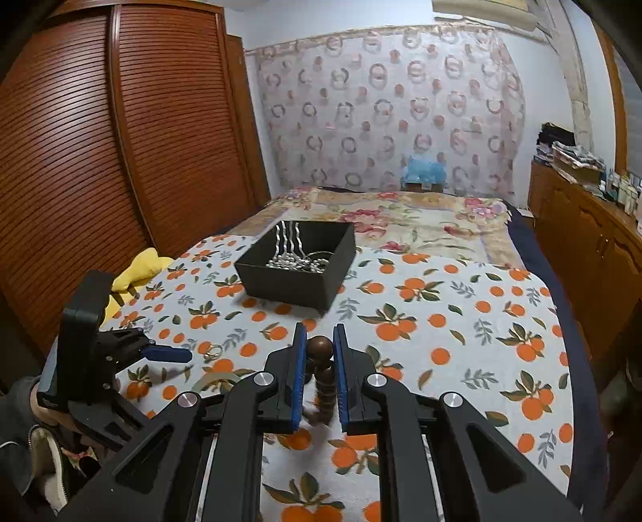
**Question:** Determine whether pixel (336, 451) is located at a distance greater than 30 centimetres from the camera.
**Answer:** No

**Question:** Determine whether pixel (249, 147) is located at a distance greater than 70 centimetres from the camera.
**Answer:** Yes

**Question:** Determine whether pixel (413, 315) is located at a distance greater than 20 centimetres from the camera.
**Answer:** Yes

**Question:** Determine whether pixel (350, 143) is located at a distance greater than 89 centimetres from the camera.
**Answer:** Yes

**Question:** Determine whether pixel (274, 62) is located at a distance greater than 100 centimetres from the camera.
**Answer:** Yes

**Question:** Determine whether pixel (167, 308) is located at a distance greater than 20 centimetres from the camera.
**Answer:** Yes

